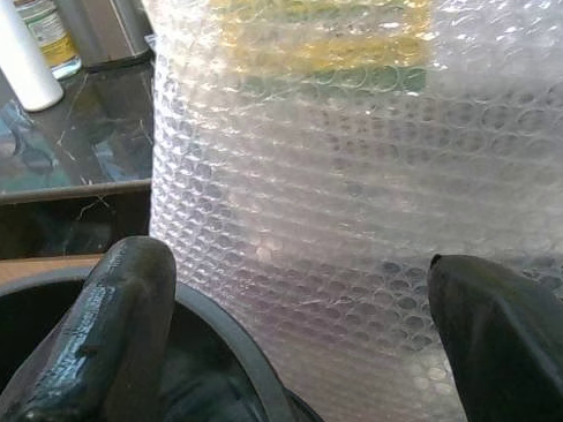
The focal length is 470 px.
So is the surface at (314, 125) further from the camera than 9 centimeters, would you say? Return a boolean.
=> true
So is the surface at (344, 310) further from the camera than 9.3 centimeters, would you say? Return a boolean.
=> true
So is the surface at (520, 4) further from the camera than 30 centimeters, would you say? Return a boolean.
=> false
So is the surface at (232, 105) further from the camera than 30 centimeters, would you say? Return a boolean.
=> false
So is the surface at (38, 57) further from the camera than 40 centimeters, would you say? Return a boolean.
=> true
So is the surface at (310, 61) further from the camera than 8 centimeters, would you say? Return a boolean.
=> true
